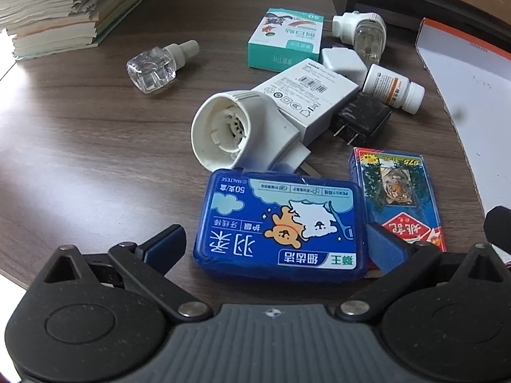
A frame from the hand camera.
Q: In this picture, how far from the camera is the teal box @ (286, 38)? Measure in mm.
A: 258 mm
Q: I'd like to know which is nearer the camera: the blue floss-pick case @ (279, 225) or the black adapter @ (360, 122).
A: the blue floss-pick case
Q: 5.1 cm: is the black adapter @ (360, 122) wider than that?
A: no
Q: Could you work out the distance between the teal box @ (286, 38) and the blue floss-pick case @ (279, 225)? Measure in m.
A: 0.203 m
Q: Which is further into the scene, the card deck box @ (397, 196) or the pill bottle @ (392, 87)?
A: the pill bottle
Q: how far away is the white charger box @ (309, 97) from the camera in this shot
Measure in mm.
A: 210 mm
